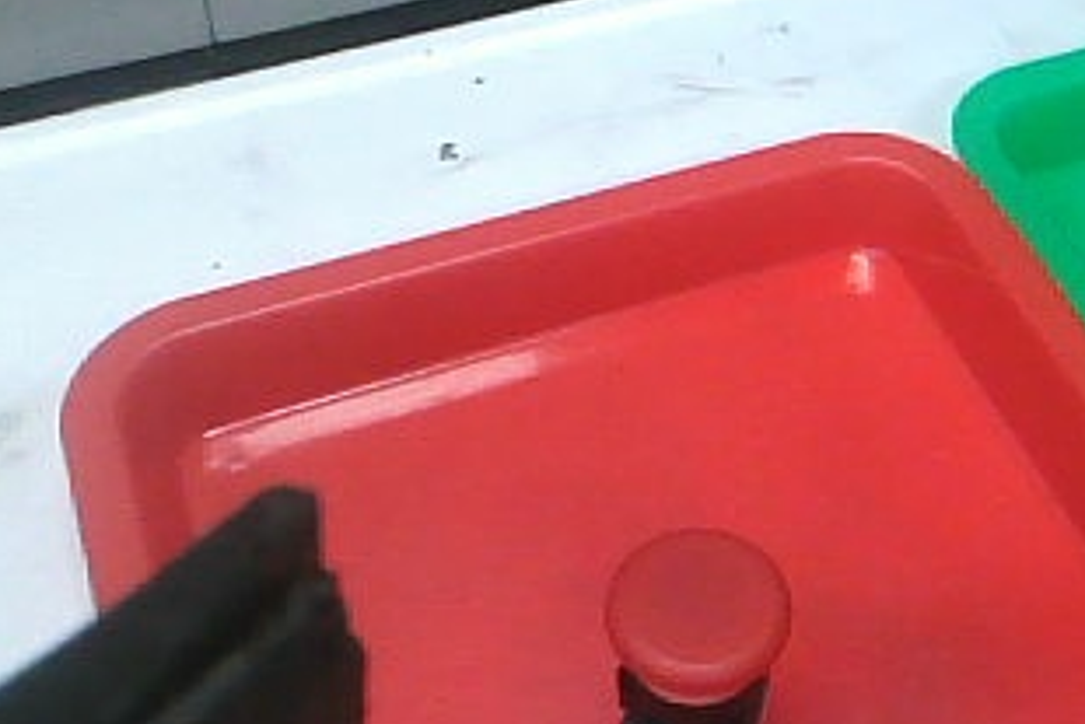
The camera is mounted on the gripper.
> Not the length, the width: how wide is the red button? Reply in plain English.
Edge to edge, the red button spans 3.6 centimetres.
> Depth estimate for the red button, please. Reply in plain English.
From the viewpoint of this photo, the red button is 34.9 centimetres away.
